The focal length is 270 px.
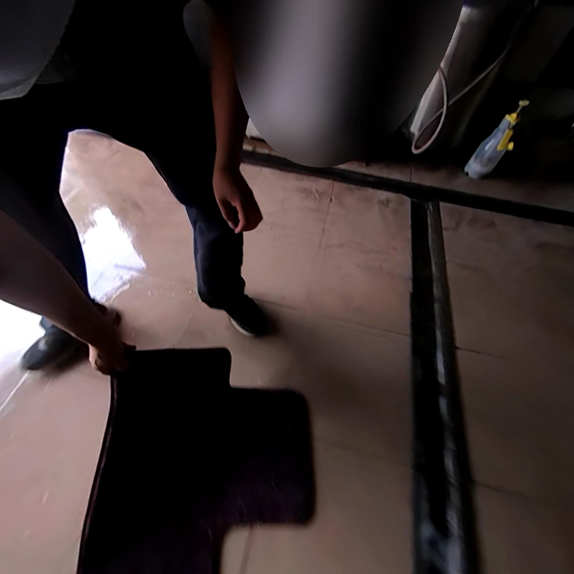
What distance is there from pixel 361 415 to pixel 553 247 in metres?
1.104

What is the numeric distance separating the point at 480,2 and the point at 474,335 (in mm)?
1239

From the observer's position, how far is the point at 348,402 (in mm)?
880

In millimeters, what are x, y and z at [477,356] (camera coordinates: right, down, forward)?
(622, 226, 887)

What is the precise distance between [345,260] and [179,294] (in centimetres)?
65.9

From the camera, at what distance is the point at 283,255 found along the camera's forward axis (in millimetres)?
1147

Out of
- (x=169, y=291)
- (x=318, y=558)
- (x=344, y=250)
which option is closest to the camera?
(x=318, y=558)

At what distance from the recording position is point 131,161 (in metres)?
1.291

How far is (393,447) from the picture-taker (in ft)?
2.571

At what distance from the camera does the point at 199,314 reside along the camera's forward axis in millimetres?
946

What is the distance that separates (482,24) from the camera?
101.7cm

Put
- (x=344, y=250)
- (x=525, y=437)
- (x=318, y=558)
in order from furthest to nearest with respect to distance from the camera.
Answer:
(x=344, y=250) > (x=525, y=437) > (x=318, y=558)

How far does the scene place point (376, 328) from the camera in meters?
0.976

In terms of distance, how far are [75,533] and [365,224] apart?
1.347m

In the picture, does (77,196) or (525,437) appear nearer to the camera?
(525,437)

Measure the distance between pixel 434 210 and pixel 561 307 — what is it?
652mm

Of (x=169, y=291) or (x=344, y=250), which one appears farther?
(x=344, y=250)

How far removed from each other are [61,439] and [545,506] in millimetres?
1252

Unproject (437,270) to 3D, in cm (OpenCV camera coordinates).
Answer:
(61.5, -6.6, 110.5)

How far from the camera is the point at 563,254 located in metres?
1.135

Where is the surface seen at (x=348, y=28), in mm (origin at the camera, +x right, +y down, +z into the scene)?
(246, -1025, 1077)

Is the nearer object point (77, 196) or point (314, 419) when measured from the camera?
point (314, 419)

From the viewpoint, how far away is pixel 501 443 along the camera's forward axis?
73.5cm
